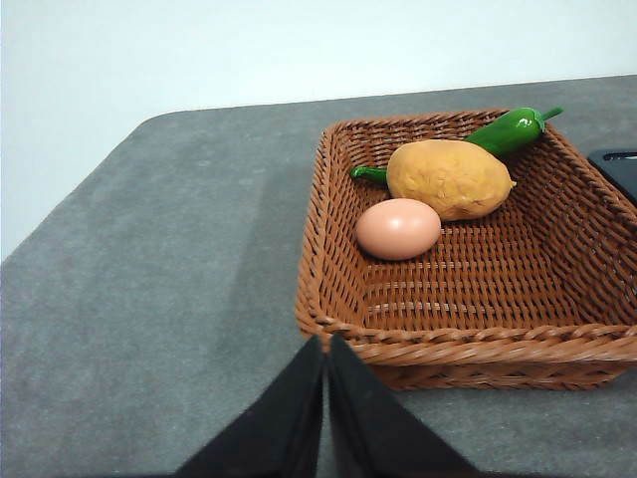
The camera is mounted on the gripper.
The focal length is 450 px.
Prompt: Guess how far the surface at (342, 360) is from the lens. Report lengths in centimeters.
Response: about 10.4 centimeters

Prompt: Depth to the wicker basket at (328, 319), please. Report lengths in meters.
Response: about 0.210 meters

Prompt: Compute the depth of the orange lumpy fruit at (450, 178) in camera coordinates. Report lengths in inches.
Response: about 12.9 inches

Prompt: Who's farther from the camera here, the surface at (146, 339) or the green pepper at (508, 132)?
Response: the green pepper at (508, 132)

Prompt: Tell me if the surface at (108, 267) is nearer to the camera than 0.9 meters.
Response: yes

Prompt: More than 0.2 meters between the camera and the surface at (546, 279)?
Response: yes

